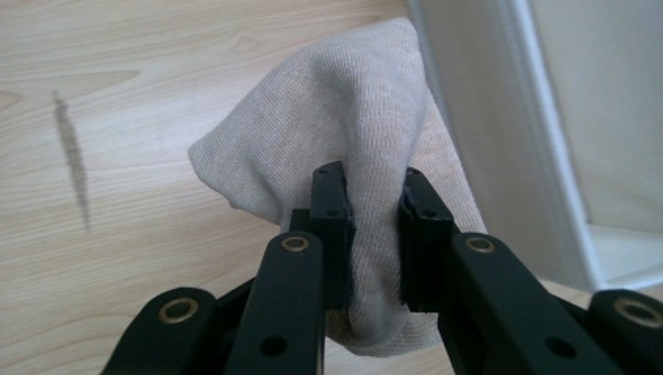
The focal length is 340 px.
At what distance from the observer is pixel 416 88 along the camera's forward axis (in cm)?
10.5

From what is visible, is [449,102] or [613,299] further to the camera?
[449,102]

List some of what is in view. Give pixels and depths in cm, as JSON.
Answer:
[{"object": "beige knitted cloth", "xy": [344, 117], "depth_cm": 10.9}, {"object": "long white bin", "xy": [499, 117], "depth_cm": 19.6}]

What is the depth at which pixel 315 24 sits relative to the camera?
0.248 meters

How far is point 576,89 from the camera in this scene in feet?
0.829

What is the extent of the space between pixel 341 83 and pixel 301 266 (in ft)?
0.200

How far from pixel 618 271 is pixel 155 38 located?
0.318m

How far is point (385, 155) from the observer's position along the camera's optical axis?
91 millimetres

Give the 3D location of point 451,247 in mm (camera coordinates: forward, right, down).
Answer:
(75, 27, 13)

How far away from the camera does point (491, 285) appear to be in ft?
0.201

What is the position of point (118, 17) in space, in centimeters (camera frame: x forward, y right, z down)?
(22.4, -14.1, -11.3)

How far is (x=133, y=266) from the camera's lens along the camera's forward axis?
0.727ft

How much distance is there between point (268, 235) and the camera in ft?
0.779

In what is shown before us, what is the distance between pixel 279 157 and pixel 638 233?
0.257 m

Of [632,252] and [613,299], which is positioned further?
[632,252]

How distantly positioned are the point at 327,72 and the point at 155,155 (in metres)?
0.166

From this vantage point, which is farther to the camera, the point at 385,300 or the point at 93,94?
the point at 93,94

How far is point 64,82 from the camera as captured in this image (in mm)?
217
